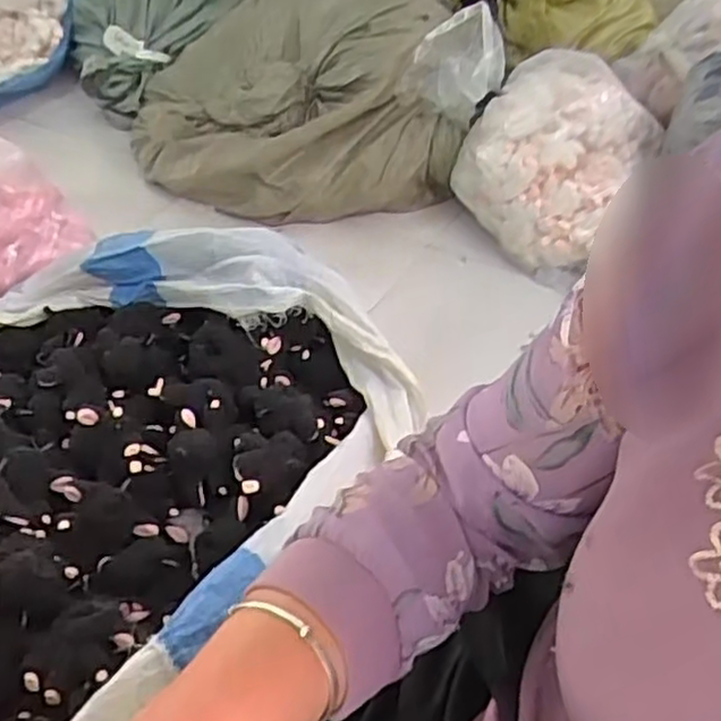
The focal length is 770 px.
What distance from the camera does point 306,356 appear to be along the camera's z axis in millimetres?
1172

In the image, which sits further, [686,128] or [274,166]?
[274,166]

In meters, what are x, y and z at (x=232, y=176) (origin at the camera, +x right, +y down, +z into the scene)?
(-0.262, -0.378, 1.587)

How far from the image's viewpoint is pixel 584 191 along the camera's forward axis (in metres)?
1.361

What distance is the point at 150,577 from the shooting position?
0.966 m

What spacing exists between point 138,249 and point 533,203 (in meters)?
0.695

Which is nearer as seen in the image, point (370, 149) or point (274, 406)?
point (274, 406)

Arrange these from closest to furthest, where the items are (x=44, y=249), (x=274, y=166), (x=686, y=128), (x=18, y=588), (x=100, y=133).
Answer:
(x=18, y=588) → (x=686, y=128) → (x=44, y=249) → (x=274, y=166) → (x=100, y=133)

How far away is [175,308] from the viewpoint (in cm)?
118.7

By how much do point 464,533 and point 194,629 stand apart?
445 millimetres

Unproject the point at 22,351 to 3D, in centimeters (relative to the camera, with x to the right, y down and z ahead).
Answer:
(-53.5, -1.3, 122.1)

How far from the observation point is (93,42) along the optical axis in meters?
1.969

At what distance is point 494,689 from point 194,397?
751mm

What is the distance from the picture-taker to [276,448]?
104.7cm

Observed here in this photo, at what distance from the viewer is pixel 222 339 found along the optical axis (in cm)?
114.2

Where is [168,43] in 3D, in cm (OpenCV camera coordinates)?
(-49.6, -81.7, 199.3)

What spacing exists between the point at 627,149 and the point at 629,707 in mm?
1252

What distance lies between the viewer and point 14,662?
0.856m

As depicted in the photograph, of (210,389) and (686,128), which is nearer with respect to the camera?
(210,389)

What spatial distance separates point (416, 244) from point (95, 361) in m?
0.674

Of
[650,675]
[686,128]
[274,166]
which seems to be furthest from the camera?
[274,166]

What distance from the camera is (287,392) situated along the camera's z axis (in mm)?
1116

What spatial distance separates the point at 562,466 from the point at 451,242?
1.209 meters
